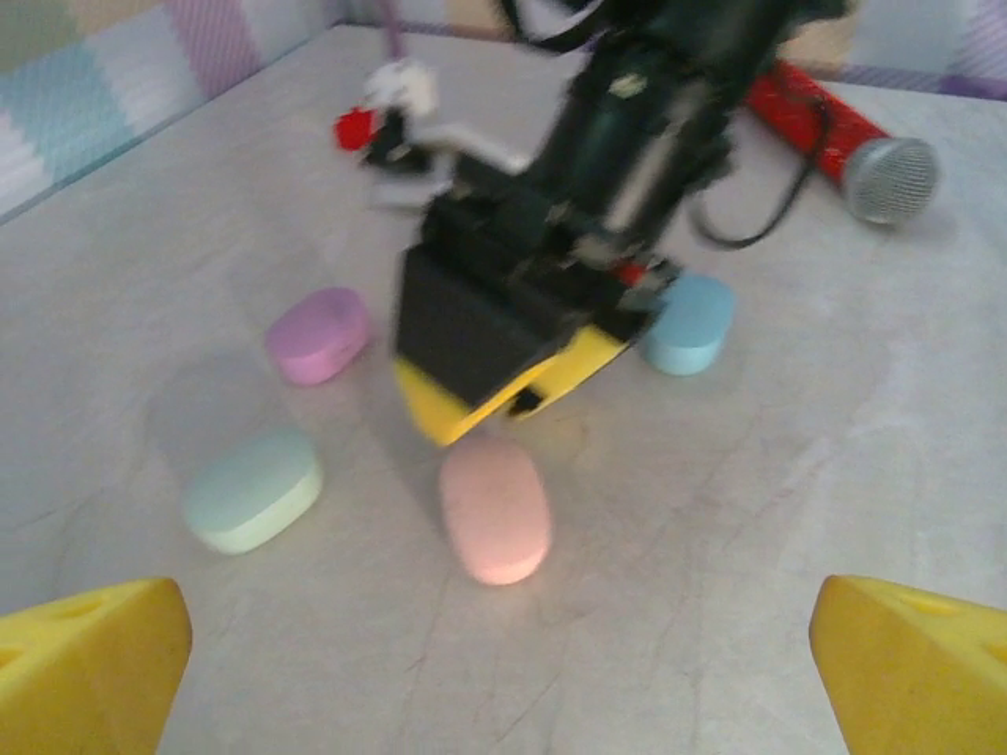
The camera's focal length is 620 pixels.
Operator: Would the red toy microphone get closer to the centre if the camera's view shifted right?
Robot: Yes.
Operator: Does moving the pink charging case at (323, 331) to the image centre require decreasing its x-coordinate?
Robot: No.
